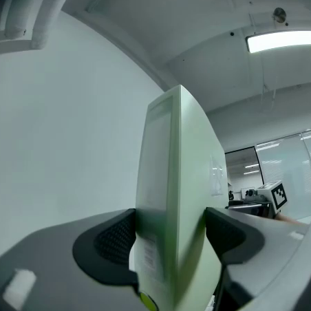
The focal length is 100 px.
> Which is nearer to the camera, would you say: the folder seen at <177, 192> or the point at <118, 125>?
the folder seen at <177, 192>
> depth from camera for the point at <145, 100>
roughly 785 millimeters
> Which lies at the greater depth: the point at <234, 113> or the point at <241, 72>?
the point at <234, 113>
